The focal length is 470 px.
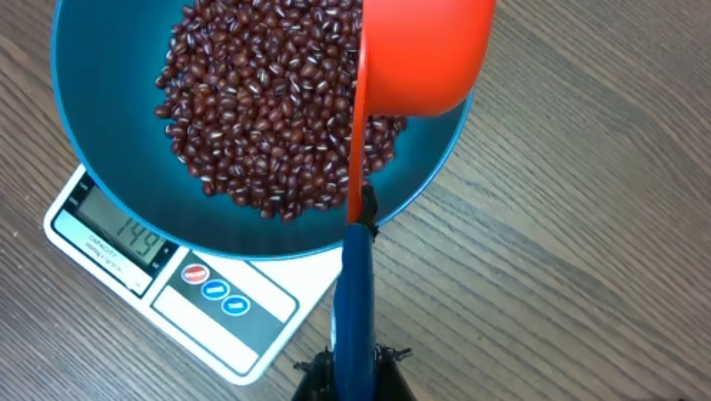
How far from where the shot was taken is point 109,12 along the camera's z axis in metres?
0.20

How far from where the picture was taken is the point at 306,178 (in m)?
0.23

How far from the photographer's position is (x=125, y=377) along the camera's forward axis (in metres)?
0.27

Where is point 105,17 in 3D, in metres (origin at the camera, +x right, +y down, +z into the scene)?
(-0.108, -0.078, 0.202)

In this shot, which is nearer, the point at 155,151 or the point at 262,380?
the point at 155,151

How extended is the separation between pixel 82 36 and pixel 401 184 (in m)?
0.14

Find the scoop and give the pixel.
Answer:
(428, 25)

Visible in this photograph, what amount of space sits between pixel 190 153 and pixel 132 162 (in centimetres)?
2.8

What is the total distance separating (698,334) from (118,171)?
326mm

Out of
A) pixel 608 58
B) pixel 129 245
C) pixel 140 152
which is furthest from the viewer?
pixel 608 58

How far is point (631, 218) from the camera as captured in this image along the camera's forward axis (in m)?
0.28

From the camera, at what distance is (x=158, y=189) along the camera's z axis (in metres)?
0.20

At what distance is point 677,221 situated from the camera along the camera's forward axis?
10.85 inches

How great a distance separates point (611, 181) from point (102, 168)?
0.27 metres

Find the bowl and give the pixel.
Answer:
[100,39]

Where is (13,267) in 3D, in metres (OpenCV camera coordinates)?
(-0.203, 0.040, 0.277)

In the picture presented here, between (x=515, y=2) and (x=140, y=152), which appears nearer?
(x=140, y=152)

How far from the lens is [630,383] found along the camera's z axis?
10.59 inches

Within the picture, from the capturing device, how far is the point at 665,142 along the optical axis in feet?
0.92
